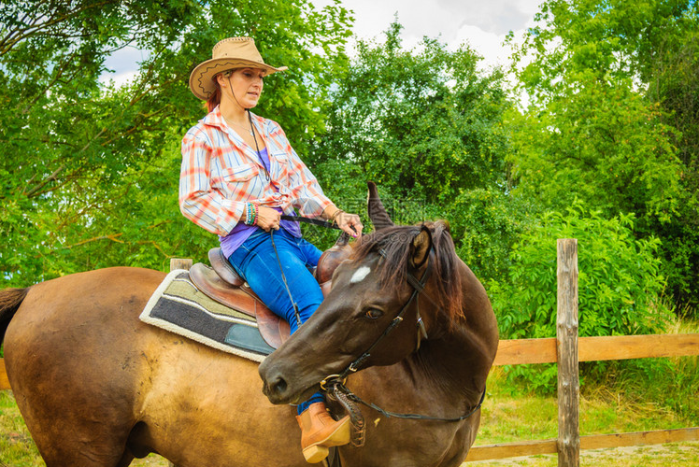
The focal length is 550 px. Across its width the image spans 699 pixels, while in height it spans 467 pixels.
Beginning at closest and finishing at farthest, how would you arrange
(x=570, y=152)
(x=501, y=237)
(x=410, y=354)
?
(x=410, y=354) → (x=501, y=237) → (x=570, y=152)

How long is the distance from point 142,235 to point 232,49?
5.67 meters

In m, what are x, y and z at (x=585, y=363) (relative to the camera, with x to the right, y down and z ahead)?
(3.11, 1.71, 7.25)

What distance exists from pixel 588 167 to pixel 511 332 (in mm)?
10231

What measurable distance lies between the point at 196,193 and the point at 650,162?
45.6 ft

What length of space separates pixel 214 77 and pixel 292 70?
5.90 m

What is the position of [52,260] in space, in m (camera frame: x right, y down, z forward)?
(-3.10, 0.28, 5.77)

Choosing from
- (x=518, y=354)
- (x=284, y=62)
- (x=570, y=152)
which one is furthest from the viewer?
(x=570, y=152)

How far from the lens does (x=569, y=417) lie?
429 cm

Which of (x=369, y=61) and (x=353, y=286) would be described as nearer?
(x=353, y=286)

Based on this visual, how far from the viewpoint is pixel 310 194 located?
299 centimetres

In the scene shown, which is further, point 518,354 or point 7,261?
point 7,261

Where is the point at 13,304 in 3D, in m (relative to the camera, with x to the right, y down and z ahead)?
(-1.67, 0.35, 2.74)

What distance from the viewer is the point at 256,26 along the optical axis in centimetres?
793

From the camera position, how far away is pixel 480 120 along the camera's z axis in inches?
679

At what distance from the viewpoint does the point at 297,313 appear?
2467 millimetres

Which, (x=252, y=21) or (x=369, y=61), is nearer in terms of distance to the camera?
(x=252, y=21)

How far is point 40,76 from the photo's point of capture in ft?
25.1

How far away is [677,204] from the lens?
13.4 m

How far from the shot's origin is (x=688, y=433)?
187 inches

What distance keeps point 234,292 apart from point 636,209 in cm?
1486

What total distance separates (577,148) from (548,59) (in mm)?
5534

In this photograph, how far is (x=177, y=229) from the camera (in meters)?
7.83
